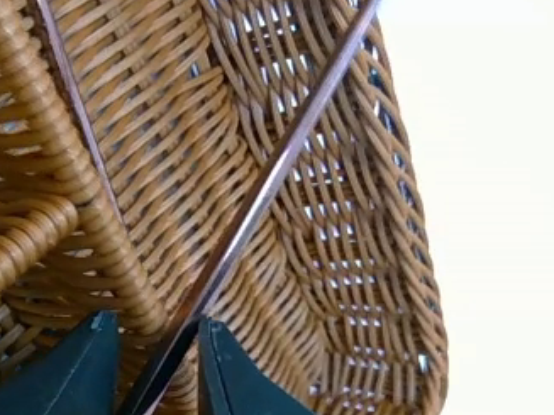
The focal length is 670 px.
**How far from the camera would you say the copper-brown chopstick at (273, 177) is? [inches] No need to be exact. Answer in JSON.**
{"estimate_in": 6}

**camera to the spot at pixel (500, 314) distance pls
[inches] No need to be exact. Answer in JSON.**
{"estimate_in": 22}

**What's the camera depth reading for the brown wicker cutlery tray at (365, 266)? [inches] No need to be exact. Answer in JSON.**
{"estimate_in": 10}

**What distance separates the spot at pixel (366, 90) from the camera? [inches] No need to be exact. Answer in JSON.**
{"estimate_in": 9}

**Tell me by how much the spot at pixel (354, 239) is farther from the camera than the spot at pixel (222, 376). [inches] No need to be exact. Answer in JSON.**
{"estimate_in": 6}

**For this image, determine the depth of the spot at pixel (114, 117). [inches] No need to be exact. Answer in JSON.**
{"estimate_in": 8}

**Check: the spot at pixel (343, 168) nearer than 24 inches to camera? Answer in JSON.**
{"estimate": true}

